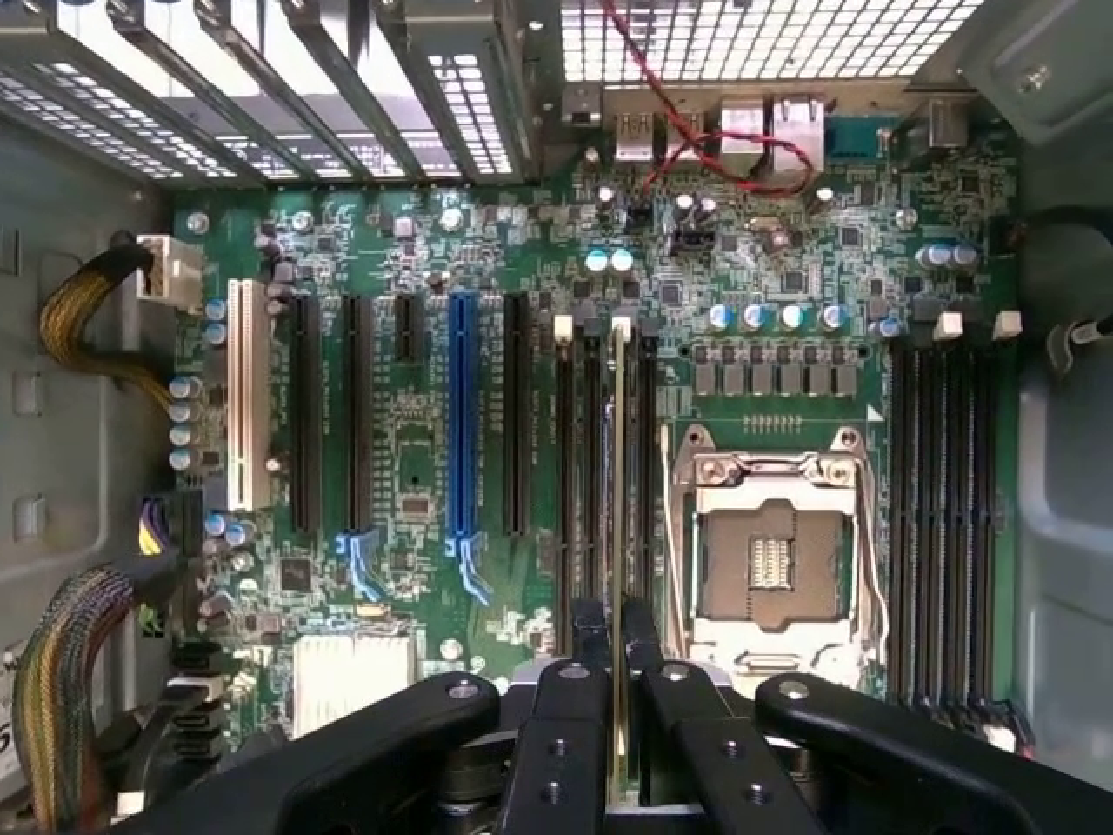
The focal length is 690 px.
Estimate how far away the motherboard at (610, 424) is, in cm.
26.1
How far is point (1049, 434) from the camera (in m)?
0.241
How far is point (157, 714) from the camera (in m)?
0.247
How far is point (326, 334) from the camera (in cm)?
26.3
